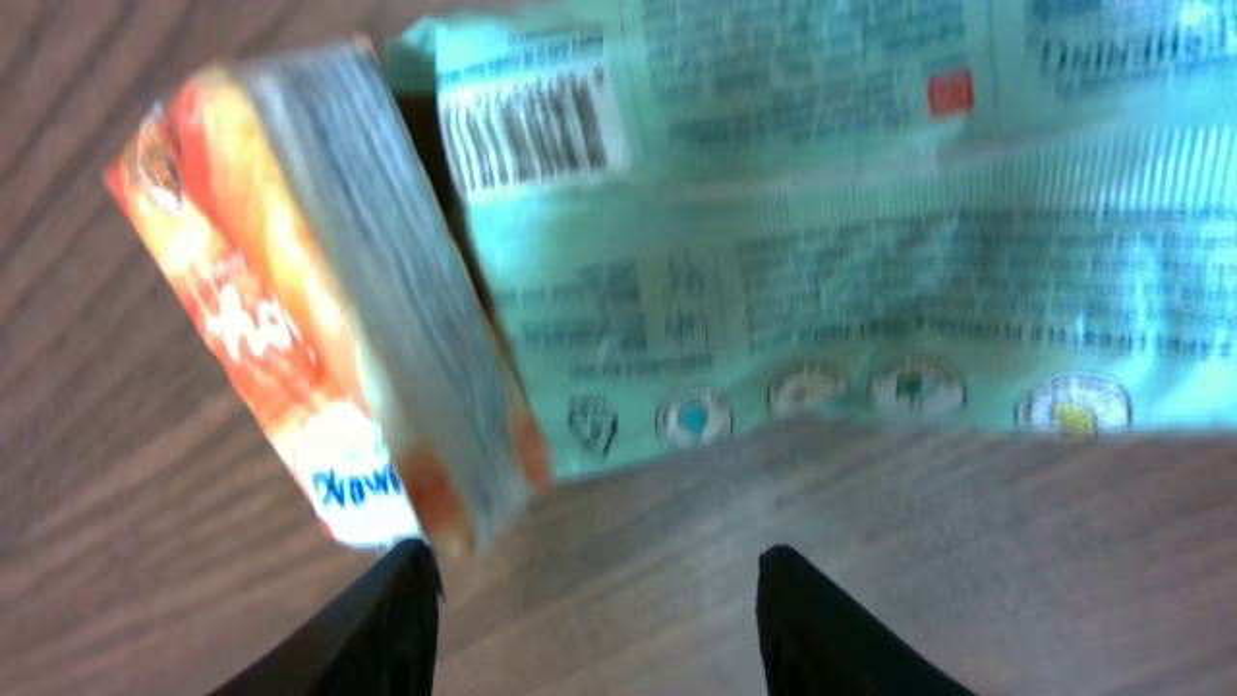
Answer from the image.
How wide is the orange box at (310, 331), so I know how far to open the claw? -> 4.0 cm
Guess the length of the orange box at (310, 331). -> 6.7 cm
